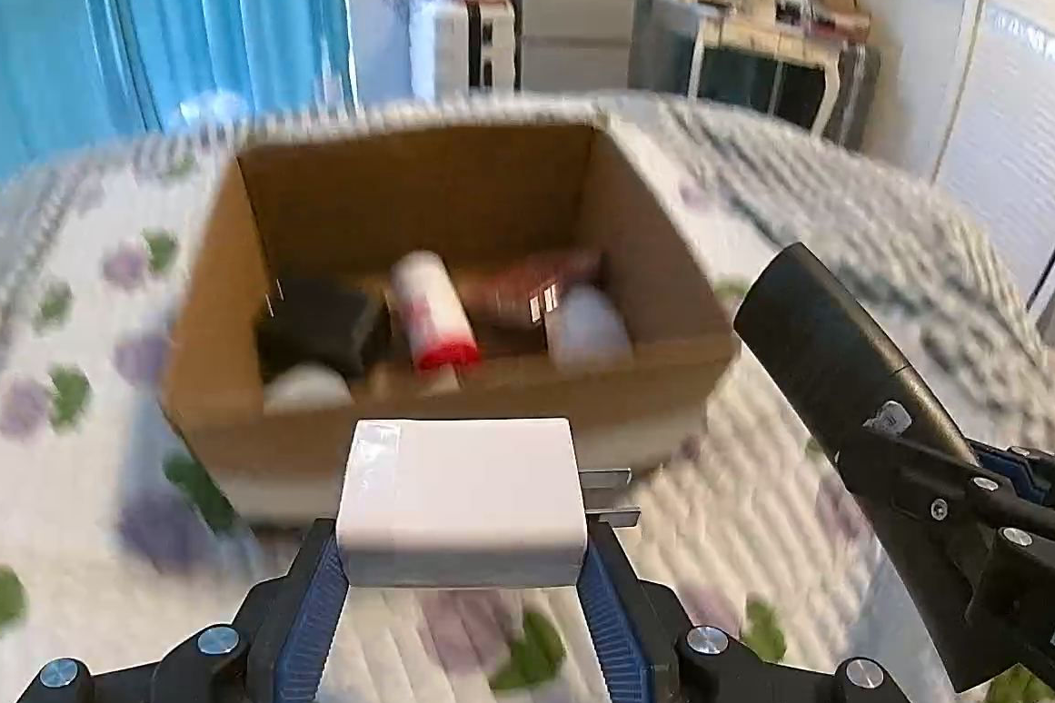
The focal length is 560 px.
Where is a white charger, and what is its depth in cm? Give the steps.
Position in the image: (463, 501)
Endpoints: (340, 503), (582, 503)
Apparent size = 582 − 340 = 242 px
True size ≈ 5.0 cm
Distance = focal length × true size / apparent size = 560 × 5.0 / 242 = 11.6 cm
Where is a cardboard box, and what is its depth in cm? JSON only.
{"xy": [483, 194], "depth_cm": 32.0}
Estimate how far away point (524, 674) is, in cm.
20.3
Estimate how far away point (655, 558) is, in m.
0.250
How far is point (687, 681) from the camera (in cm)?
6.9
